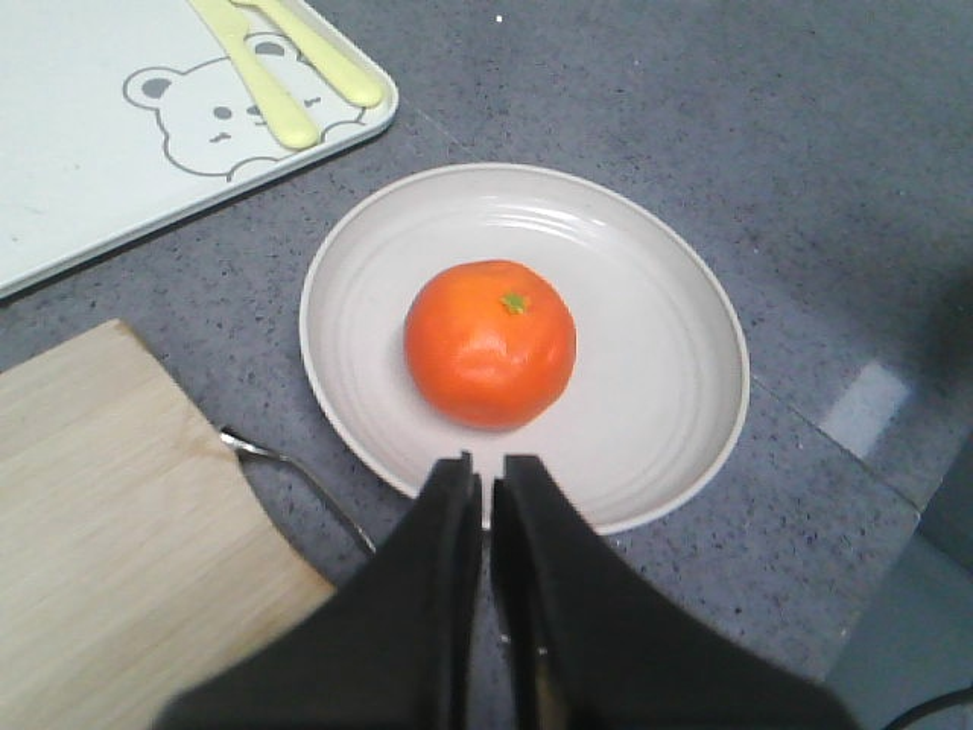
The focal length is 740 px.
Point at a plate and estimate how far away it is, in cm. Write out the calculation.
Position in the image: (654, 412)
Edges: (301, 296), (748, 387)
Apparent size = sqrt((748 - 301)^2 + (387 - 296)^2) = 456 px
Physical size: about 19.8 cm
Depth = focal length * physical size / apparent size = 740 * 19.8 / 456 = 32.1 cm
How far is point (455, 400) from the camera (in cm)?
29.1
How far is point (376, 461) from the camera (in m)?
0.278
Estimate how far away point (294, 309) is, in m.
0.344
